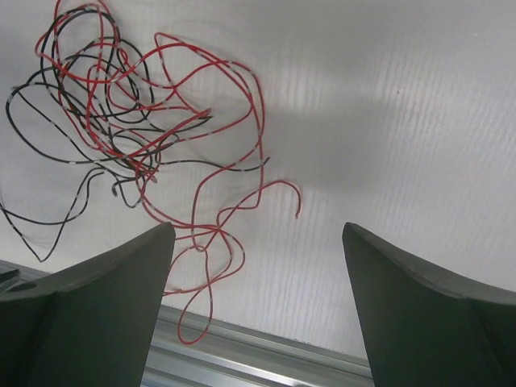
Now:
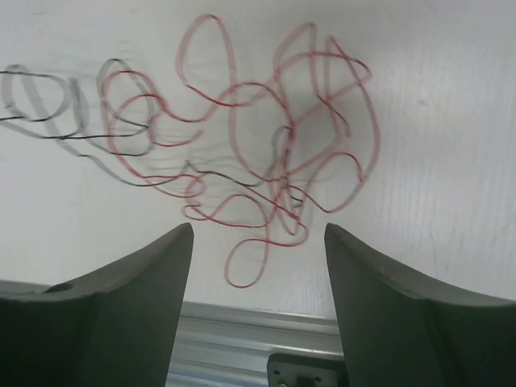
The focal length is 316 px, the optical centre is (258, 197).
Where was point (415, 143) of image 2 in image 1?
out of view
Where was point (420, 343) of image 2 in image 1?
on the gripper
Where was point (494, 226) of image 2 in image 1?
out of view
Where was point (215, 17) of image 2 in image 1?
out of view
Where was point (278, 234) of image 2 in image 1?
hidden
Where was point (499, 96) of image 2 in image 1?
out of view
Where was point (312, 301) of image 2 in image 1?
hidden
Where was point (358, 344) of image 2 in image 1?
on the gripper
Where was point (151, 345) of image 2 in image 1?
on the gripper
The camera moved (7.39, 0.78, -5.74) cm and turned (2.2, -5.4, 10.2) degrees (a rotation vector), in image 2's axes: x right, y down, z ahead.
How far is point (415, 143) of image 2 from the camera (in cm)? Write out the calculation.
Match in image 1: out of view, so can't triangulate
Estimated depth ≈ 21.1 cm
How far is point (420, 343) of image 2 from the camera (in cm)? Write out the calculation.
Match in image 1: it moves with the camera, so can't triangulate
Estimated depth ≈ 6.2 cm
